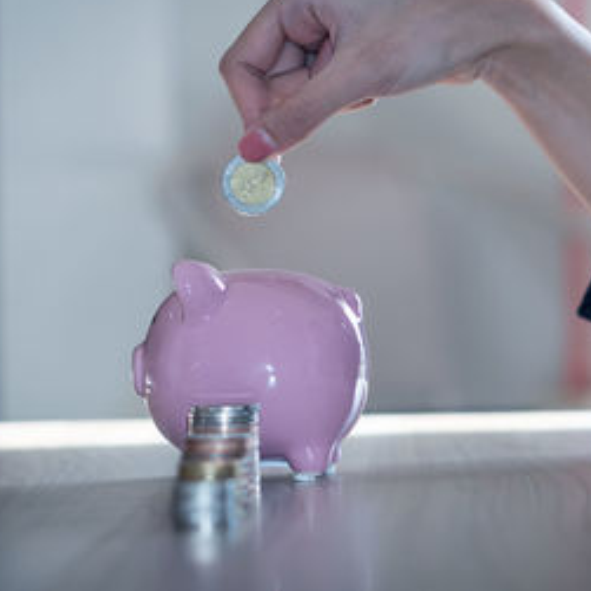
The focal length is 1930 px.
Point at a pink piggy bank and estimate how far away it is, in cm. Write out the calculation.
Location: (257, 359)
Edge pixels: (151, 326), (366, 392)
Apparent size = sqrt((366 - 151)**2 + (392 - 326)**2) = 225 px
Real size ~ 9.2 cm
Distance from the camera = focal length * real size / apparent size = 1930 * 9.2 / 225 = 78.9 cm
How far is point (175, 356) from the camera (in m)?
0.789
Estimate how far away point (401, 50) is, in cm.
80.4
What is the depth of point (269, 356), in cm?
78.9
